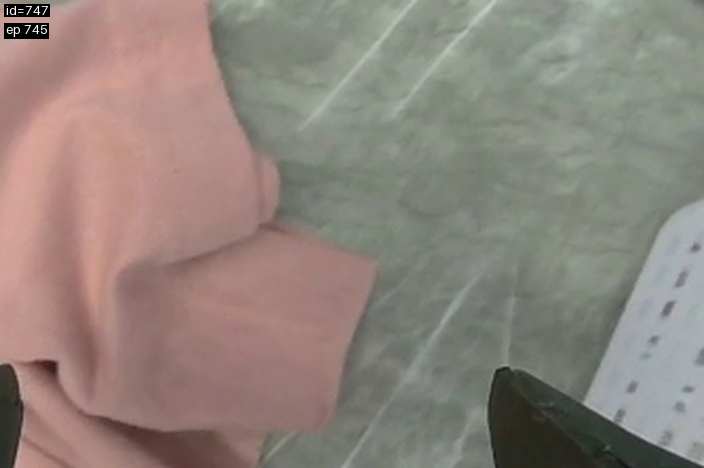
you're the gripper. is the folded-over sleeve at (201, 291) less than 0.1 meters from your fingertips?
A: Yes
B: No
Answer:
A
